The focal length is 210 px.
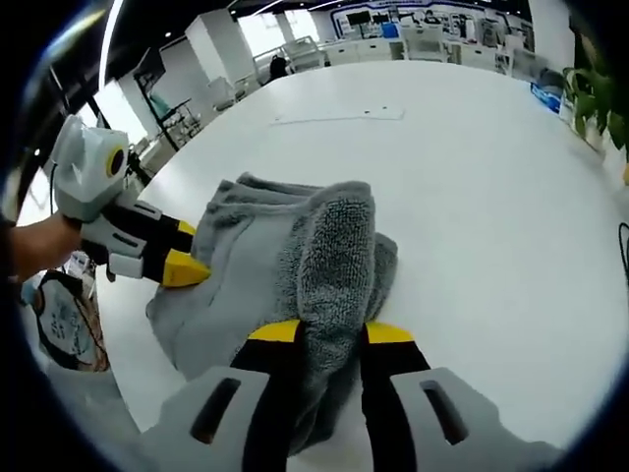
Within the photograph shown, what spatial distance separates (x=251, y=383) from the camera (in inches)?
2.06

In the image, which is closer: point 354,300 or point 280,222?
point 354,300

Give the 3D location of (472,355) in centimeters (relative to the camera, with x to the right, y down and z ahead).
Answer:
(9.9, 8.4, 9.3)

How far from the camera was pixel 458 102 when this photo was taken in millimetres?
282

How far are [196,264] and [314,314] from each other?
132 millimetres

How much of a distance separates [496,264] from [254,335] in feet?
0.58

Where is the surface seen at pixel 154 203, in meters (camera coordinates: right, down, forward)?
(-0.436, -0.068, 0.396)

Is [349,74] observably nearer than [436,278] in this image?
No

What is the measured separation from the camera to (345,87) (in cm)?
45.4

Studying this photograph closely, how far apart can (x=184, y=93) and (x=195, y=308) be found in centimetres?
507.5

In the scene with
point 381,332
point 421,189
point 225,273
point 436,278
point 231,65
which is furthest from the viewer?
point 231,65

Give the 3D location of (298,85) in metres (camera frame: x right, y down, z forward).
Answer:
(-0.097, -0.524, 0.617)

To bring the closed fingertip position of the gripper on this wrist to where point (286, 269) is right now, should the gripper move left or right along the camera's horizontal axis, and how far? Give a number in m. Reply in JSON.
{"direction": "left", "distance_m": 0.037}

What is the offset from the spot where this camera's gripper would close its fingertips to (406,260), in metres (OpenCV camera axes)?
(0.052, -0.032, 0.024)

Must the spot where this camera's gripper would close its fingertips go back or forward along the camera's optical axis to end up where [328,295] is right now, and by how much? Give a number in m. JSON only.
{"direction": "back", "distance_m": 0.022}

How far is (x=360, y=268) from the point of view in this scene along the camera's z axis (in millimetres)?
105

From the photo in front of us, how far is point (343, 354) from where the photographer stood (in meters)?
0.10

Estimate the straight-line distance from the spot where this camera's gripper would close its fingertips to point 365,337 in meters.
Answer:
0.04

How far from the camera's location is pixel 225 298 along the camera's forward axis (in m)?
0.14

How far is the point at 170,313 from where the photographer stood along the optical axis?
14.7 cm

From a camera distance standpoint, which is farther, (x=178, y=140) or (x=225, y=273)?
(x=178, y=140)

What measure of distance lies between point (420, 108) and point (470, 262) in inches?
11.30

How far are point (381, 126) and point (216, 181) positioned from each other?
11.27 inches

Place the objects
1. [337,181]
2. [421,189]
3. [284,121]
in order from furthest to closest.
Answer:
[284,121] > [337,181] > [421,189]

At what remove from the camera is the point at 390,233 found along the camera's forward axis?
169 millimetres

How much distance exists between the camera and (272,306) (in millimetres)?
128

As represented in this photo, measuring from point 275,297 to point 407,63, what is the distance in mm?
862
